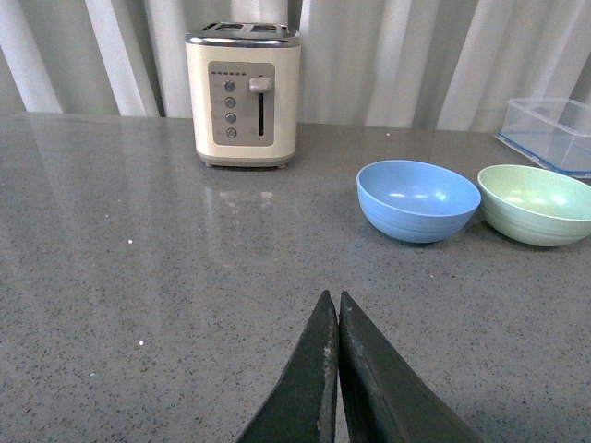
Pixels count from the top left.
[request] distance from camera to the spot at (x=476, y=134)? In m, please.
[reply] The camera is 0.763 m from the spot at (x=476, y=134).
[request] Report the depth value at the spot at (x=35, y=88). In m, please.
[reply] I'd estimate 0.733 m.
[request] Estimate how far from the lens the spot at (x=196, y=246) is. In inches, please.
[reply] It's roughly 15.2 in from the lens.
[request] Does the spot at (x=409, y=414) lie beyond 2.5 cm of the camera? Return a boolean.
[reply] true
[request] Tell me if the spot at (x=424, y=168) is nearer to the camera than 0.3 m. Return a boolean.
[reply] false
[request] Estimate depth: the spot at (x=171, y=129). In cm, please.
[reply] It's roughly 70.6 cm from the lens.
